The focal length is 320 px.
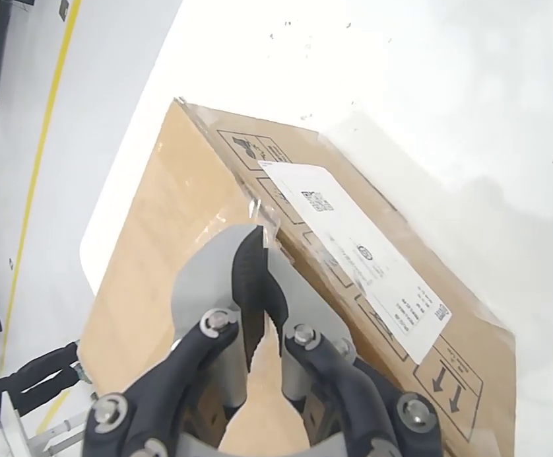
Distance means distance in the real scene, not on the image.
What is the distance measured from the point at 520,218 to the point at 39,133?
2925 millimetres

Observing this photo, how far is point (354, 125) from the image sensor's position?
292 mm

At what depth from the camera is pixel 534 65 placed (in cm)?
21.6

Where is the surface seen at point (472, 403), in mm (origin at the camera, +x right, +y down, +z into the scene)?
(91, 81, 140)

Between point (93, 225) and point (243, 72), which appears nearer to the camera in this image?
point (243, 72)

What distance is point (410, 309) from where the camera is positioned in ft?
0.541

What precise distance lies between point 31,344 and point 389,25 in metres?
4.333

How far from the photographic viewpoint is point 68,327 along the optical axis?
8.093ft

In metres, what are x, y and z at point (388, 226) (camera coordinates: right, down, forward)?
(0.080, -0.002, 0.229)

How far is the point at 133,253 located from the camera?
0.679 feet

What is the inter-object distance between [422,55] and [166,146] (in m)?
0.211

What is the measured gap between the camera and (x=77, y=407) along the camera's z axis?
254.9cm

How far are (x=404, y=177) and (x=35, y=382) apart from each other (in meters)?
2.424

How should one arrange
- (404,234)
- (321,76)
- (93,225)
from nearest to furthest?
(404,234)
(321,76)
(93,225)

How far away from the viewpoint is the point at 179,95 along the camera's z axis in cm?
41.5

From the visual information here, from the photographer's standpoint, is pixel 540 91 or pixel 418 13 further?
pixel 418 13

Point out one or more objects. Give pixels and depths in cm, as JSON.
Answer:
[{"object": "white label", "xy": [363, 251], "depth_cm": 17.8}]

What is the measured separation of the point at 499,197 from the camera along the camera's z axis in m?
0.236
